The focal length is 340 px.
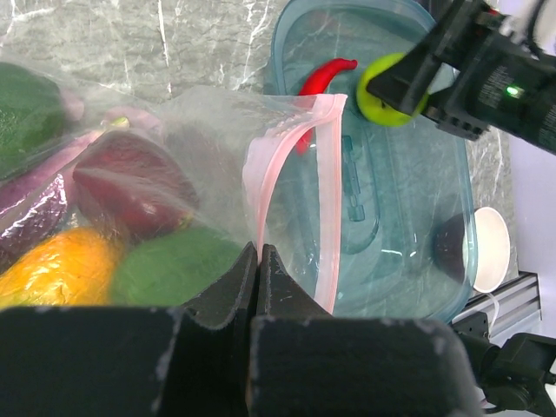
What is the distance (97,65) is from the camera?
0.282 meters

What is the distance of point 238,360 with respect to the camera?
0.190ft

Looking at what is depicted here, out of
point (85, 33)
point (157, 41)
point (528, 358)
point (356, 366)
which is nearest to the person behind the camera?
point (356, 366)

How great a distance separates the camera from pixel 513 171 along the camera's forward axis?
64.8 centimetres

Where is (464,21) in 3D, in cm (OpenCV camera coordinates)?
(15.2, -15.3, 27.2)

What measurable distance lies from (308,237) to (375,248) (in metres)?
0.107

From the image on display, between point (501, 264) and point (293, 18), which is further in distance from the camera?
point (501, 264)

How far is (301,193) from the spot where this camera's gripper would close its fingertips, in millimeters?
239

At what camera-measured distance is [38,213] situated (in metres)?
0.228

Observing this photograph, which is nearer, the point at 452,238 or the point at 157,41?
the point at 157,41

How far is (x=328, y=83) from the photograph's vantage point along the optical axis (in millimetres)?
374

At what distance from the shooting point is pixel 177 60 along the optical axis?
316 mm

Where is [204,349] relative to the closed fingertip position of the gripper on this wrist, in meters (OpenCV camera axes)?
(-0.004, 0.001, -0.104)

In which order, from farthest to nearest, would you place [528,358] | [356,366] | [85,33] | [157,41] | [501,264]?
1. [501,264]
2. [528,358]
3. [157,41]
4. [85,33]
5. [356,366]

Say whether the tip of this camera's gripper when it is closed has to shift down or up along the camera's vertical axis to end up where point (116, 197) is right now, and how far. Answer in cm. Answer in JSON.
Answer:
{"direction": "up", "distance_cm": 2.7}

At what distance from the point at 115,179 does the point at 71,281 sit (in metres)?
0.078

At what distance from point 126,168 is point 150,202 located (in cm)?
3.6

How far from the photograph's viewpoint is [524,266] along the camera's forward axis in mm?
663

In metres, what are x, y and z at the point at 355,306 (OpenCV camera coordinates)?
(0.098, 0.118, 0.421)

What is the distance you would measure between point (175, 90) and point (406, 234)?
0.344m

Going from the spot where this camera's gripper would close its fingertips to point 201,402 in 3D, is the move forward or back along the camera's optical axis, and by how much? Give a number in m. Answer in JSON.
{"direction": "back", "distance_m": 0.101}

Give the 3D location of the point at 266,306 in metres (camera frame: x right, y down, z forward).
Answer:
(-0.002, 0.023, 0.081)

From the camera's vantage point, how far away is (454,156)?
52.6 centimetres

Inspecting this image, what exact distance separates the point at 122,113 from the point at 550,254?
2.441 ft

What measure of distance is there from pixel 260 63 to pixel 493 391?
469 millimetres

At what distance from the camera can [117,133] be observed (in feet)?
0.906

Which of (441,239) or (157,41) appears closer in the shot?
(157,41)
